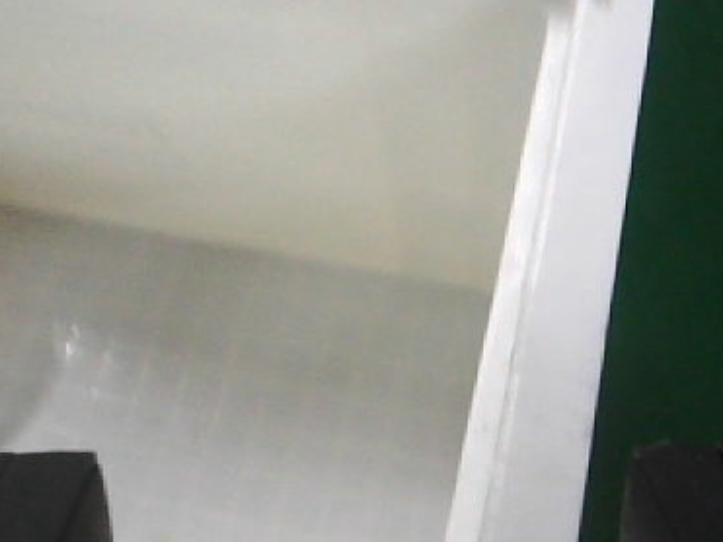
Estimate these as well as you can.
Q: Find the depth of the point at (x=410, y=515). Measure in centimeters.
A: About 36.8 cm.
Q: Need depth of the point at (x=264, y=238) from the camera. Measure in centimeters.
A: It's roughly 39.9 cm from the lens.
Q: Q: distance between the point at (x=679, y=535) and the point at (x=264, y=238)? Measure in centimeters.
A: About 31.3 cm, straight-line.
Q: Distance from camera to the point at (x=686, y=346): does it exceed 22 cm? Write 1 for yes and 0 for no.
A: 1
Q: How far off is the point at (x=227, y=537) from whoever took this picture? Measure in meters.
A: That's 0.374 m.
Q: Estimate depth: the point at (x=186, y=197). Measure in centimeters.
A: Somewhere near 38.3 cm.
